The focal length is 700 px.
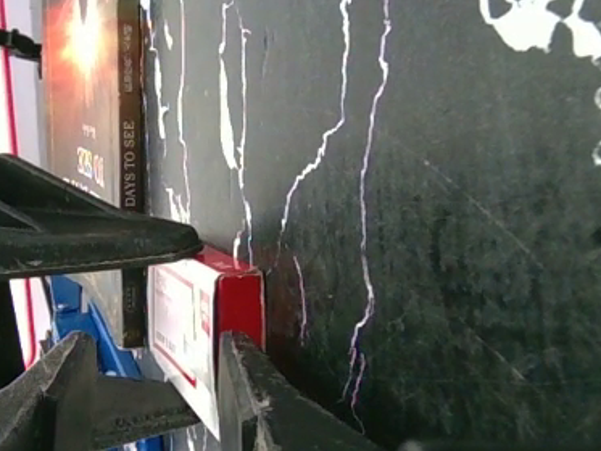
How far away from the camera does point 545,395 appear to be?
3.10 inches

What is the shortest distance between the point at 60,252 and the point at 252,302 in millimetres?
48

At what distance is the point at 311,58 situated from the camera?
0.127 metres

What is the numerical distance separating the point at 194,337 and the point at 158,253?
23 millimetres

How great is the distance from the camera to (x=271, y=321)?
0.498 ft

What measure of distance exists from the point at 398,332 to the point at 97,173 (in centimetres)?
24.0

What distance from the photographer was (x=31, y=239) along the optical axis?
161 millimetres

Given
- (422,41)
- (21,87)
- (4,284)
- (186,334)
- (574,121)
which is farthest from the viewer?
(21,87)

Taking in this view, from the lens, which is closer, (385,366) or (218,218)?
(385,366)

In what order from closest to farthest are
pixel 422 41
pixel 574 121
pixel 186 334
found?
pixel 574 121 < pixel 422 41 < pixel 186 334

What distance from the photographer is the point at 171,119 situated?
22.2cm

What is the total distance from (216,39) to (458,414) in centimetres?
11.8

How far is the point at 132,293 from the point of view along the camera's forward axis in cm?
27.4

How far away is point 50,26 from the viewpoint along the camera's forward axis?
36.8cm

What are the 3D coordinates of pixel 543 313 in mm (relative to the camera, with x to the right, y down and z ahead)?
(25, 9, 78)

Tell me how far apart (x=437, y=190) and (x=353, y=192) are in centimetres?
2.2

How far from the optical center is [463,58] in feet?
0.293

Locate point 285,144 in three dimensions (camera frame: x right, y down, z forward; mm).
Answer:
(-3, -16, 140)

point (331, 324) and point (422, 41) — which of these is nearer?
point (422, 41)

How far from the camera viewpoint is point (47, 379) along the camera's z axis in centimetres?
10.6

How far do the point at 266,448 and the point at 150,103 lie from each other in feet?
0.613

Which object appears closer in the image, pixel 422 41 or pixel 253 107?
pixel 422 41

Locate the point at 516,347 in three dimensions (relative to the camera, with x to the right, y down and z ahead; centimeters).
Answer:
(2.4, 1.4, 8.3)
